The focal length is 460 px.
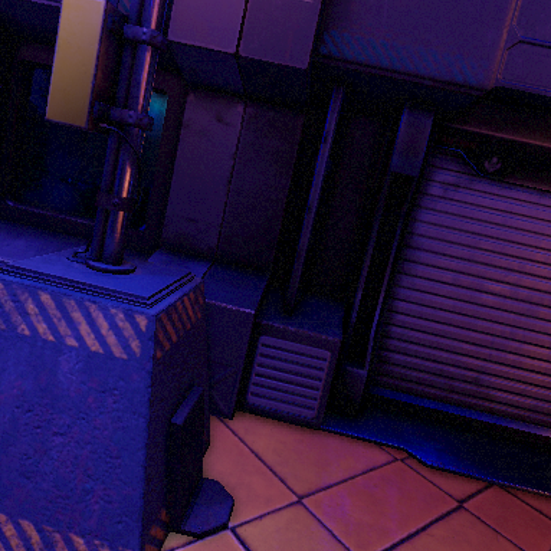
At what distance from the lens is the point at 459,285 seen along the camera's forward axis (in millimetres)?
3475

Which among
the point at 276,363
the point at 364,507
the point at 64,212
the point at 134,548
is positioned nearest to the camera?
the point at 134,548

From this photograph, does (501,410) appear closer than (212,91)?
No

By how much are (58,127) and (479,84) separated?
317 centimetres

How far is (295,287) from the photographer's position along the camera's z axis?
3.17 meters

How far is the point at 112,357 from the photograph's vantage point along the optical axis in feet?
5.79

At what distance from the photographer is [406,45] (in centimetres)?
267

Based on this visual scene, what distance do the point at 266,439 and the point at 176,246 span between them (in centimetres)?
152

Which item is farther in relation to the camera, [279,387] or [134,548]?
[279,387]

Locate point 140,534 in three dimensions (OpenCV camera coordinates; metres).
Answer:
(-0.49, 0.94, 1.76)

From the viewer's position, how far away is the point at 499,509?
275cm

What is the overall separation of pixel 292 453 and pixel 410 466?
78cm

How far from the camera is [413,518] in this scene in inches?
99.1

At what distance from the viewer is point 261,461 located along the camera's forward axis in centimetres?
273

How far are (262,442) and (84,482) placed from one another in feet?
4.37

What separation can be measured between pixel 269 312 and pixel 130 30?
6.33 feet

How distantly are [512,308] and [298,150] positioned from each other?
2017mm

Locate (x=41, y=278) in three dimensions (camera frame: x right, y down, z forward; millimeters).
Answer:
(-904, 4, 1820)

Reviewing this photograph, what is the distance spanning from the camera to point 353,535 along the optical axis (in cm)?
231

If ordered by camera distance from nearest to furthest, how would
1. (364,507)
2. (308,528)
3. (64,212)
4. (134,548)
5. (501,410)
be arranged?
1. (134,548)
2. (308,528)
3. (364,507)
4. (501,410)
5. (64,212)

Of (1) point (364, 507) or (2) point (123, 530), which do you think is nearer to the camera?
(2) point (123, 530)

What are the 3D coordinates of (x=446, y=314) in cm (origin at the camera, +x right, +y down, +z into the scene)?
(133, 29, 353)

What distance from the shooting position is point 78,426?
178 centimetres
